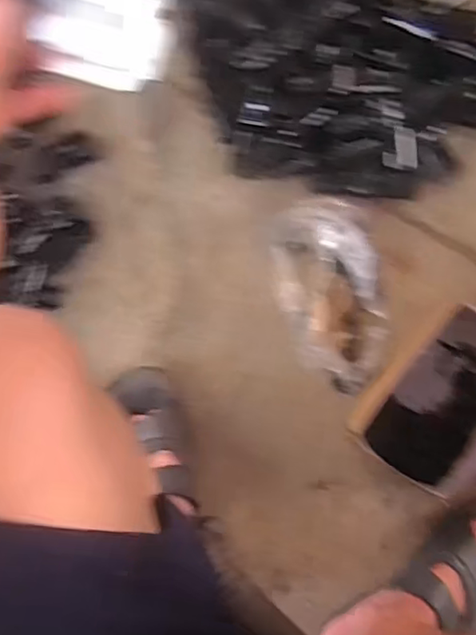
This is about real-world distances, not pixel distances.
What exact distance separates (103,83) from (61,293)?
274 mm

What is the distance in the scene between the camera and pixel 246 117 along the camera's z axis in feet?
2.443

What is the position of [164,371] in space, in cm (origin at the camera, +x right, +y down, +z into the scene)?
(-9.1, 7.2, 76.2)

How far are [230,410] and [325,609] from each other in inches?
10.85

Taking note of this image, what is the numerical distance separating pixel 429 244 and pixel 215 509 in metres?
0.422

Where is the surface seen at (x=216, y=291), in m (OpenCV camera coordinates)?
(-0.026, -0.029, 0.773)

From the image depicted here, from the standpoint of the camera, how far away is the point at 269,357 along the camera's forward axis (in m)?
0.751

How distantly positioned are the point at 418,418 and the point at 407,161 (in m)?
0.314

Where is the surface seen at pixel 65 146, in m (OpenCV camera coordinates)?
(-0.209, -0.204, 0.776)

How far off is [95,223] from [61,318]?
126 mm

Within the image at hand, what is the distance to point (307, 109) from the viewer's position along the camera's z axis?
0.728 m

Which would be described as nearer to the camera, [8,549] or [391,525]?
[8,549]

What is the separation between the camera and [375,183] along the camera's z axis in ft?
2.486

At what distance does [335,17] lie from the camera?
73.2 centimetres

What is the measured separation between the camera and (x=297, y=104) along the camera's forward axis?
0.728m

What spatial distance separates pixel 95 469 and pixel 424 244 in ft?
1.748

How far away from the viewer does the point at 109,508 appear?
39.1 cm

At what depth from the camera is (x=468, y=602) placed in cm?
68.0

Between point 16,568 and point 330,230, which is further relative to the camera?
point 330,230

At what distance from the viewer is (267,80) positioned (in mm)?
743

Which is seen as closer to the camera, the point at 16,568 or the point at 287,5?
the point at 16,568
